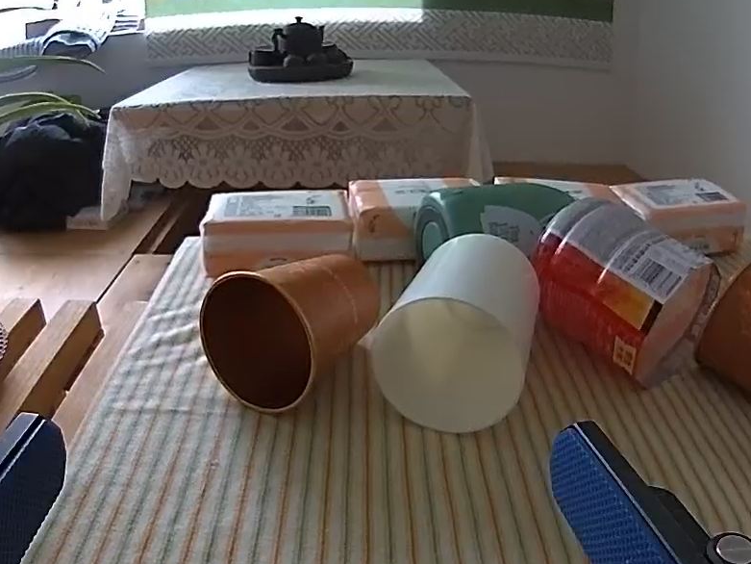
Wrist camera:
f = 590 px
To get the green canister more centred, should the arm rotate the camera a bit right?
[1] yes [2] no
Answer: [1] yes
Ranking the objects by how close they appear to the image's bottom edge, closest first, does the white cup rank above the green canister?
[1] yes [2] no
Answer: [1] yes
Which way, right or left, should the green canister be pushed, as seen from the camera, to bring it to the middle of the picture?
[1] right [2] left
Answer: [2] left
